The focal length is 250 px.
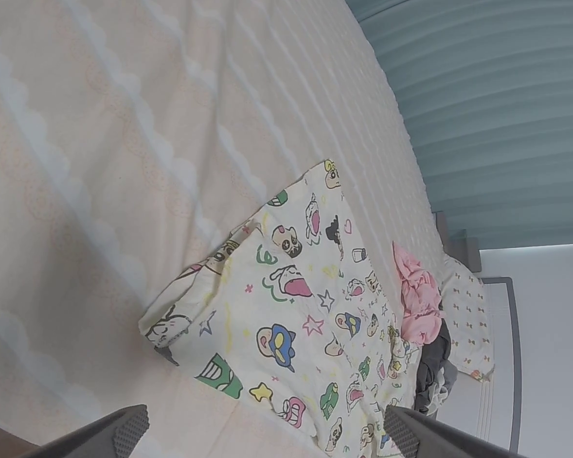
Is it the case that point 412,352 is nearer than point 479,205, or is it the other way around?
point 412,352

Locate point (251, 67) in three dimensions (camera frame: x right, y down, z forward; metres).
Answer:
(-0.038, -0.200, 0.291)

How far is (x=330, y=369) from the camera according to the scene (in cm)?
26.2

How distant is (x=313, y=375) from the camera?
23.0cm

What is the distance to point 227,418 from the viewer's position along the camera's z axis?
166 mm

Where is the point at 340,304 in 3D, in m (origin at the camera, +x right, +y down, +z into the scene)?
(0.075, 0.099, 0.328)

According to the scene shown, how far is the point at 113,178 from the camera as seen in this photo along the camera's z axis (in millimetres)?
143

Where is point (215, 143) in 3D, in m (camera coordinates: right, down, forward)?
(-0.062, -0.078, 0.222)

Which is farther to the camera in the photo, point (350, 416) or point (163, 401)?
point (350, 416)

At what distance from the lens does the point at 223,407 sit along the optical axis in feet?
0.54

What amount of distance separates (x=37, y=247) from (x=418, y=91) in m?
1.61

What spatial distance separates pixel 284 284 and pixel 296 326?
0.05 m

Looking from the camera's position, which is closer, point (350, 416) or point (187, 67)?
point (187, 67)

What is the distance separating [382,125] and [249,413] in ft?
2.66

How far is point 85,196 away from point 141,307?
0.08 meters

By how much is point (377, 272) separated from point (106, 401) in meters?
0.47

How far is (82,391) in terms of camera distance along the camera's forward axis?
0.10 m

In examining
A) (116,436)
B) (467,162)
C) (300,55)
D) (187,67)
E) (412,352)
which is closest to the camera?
(116,436)

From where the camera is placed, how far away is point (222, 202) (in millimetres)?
216

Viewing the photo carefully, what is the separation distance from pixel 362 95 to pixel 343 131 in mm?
270

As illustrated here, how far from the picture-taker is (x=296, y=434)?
0.725ft

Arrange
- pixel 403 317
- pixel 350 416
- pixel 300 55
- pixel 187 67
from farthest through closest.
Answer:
pixel 403 317, pixel 300 55, pixel 350 416, pixel 187 67

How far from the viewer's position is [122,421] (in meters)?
0.06
